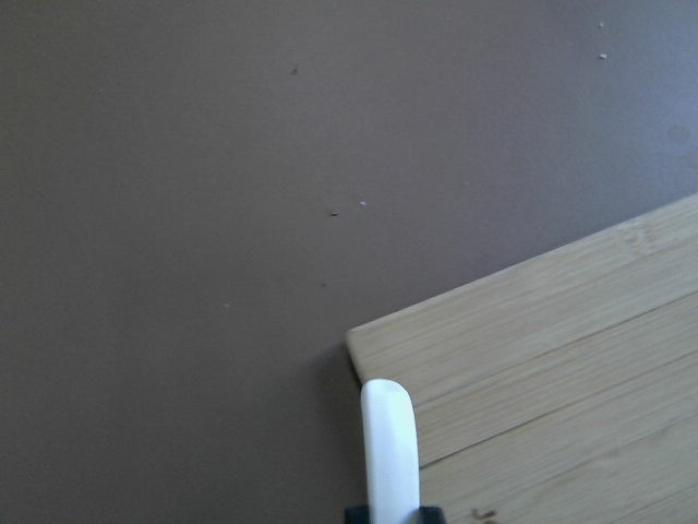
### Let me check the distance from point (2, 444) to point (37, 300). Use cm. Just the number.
6.9

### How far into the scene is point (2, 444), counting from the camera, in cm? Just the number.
23.2

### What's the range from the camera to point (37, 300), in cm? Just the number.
25.6

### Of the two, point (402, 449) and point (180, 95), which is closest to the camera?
point (402, 449)

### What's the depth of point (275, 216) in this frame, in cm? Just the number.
26.7

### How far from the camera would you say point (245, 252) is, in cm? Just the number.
26.1

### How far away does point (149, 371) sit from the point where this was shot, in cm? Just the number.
24.2

